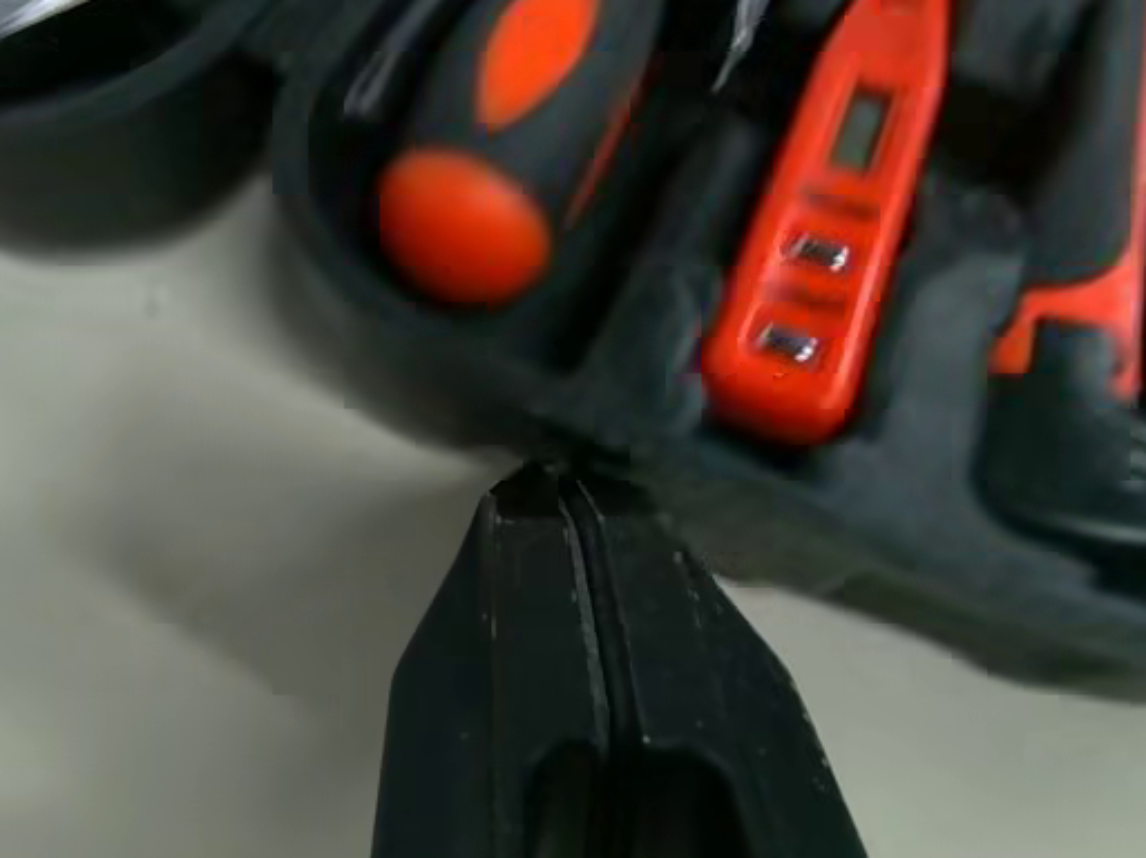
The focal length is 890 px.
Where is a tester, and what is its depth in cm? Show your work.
Location: (843, 220)
Opposite edges: (779, 150), (914, 190)
Size in pixels = √((914 − 779)² + (190 − 150)²) = 141 px
True size ≈ 1.7 cm
Distance from the camera = focal length × true size / size in pixels = 890 × 1.7 / 141 = 10.7 cm
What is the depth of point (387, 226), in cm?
9.9
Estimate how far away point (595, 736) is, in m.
0.059
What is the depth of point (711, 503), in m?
0.090
